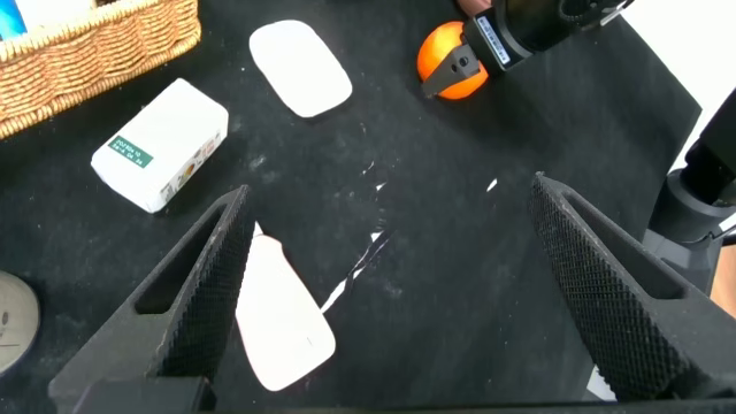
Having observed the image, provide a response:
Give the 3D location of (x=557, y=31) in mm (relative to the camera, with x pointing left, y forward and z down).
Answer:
(-144, 271, -128)

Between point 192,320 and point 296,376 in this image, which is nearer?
point 192,320

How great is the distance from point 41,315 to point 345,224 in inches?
7.85

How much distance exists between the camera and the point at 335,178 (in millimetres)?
313

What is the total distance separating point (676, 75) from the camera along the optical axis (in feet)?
2.063

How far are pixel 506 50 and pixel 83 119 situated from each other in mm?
316

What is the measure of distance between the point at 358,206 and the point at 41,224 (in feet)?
0.698

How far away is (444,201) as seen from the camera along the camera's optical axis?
0.348 meters

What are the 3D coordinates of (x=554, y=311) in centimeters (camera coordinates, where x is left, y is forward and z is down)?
(-18.9, 35.9, 10.2)

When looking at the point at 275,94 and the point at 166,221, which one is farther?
the point at 275,94

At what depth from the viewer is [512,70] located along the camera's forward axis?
0.455 m

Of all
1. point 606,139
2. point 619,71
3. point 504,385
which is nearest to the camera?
point 504,385

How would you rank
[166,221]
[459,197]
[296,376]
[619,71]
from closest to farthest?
[296,376] → [166,221] → [459,197] → [619,71]

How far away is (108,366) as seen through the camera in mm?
65

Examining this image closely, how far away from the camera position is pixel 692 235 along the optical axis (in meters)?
0.491

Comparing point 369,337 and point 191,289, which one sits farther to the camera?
point 369,337

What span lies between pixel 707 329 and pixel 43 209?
1.011 feet

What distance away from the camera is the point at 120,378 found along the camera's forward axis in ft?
0.207

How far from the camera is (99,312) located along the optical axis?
0.222 metres

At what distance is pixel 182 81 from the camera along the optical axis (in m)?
0.249

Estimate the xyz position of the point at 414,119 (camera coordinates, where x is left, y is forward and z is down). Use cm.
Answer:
(-5.3, 36.9, -8.6)

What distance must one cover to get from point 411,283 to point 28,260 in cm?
25.7

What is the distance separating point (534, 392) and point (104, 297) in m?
0.341
